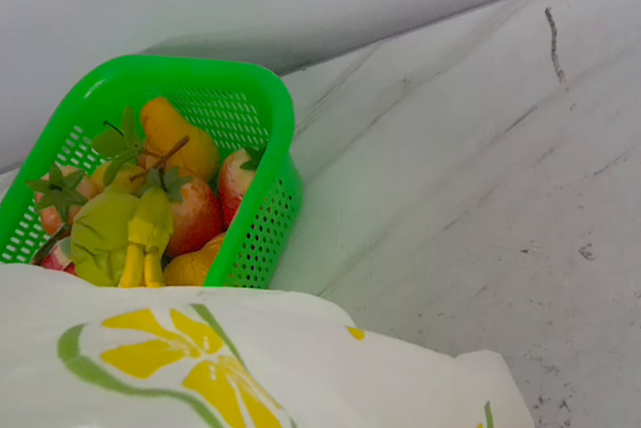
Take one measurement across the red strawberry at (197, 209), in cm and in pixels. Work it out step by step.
True span ≈ 5.1 cm
Edges: (193, 250), (200, 180)
Span in pixels = √((200 - 193)² + (250 - 180)²) = 70 px
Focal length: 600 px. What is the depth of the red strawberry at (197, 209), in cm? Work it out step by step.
Distance from the camera = focal length × true span / span in pixels = 600 × 5.1 / 70 = 43.7 cm
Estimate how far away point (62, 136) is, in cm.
54.6
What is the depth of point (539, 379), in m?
0.364
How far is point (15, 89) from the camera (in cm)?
64.7
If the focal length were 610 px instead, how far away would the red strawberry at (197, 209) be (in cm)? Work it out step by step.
Distance from the camera = focal length × true span / span in pixels = 610 × 5.1 / 70 = 44.4 cm
